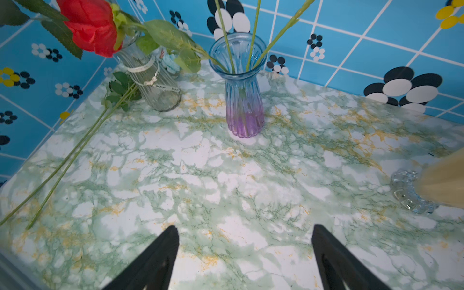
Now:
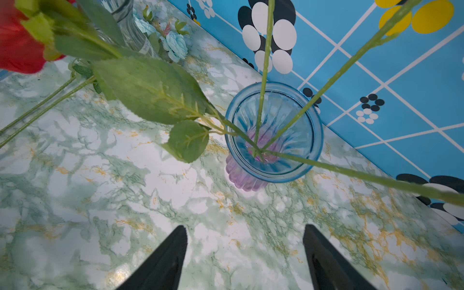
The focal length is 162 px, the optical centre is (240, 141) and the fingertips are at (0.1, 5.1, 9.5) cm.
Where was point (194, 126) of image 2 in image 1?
[191, 54]
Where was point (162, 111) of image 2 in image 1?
[173, 47]
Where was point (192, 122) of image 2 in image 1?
[189, 51]
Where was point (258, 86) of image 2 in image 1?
[222, 39]
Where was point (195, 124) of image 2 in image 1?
[191, 52]
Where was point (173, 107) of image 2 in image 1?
[178, 44]
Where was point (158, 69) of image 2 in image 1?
[166, 25]
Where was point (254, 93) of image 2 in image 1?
[222, 43]
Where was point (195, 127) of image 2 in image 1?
[192, 54]
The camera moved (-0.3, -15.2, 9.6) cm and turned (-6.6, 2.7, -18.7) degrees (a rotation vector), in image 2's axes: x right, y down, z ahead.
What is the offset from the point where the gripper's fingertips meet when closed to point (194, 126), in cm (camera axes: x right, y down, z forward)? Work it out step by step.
In image 1: (191, 54)
Lens distortion: small, but non-square pixels can throw off triangulation
Depth ≈ 11.9 cm
Right of the camera = (x − centre x) × depth / focal length = (194 − 240) × 11.9 / 162 = -3.4 cm
Down from the camera = (y − centre y) × depth / focal length = (126 − 141) × 11.9 / 162 = -1.1 cm
Offset = (right, down, depth) − fingertips = (-3.4, -1.1, 11.9) − (0.1, 5.1, 9.5) = (-3.5, -6.2, 2.4) cm
Between the fingers? no
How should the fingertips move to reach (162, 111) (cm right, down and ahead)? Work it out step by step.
In image 1: (173, 47)
Lens distortion: small
With the camera's turn undone = (173, 47) rotated by (6.6, -2.7, 18.7) degrees = (198, -2)
Shift in y = -2 − 111 = -113 px
Pixels from centre = -2 − 141 = -143 px
Depth = (focal length × move down − pixels from centre × move ahead) / shift = (162 × (-15.2) − (-143) × 9.6) / (-113) = (-2462.4 − (-1372.8)) / (-113) = -1089.6 / (-113) = 9.6 cm
Right of the camera = (x − centre x) × depth / focal length = (162 − 240) × 9.6 / 162 = -4.6 cm
Down from the camera = (y − centre y) × depth / focal length = (111 − 141) × 9.6 / 162 = -1.8 cm
Offset = (right, down, depth) − fingertips = (-4.6, -1.8, 9.6) − (0.1, 5.1, 9.5) = (-4.7, -6.9, 0.1) cm
Between the fingers? no
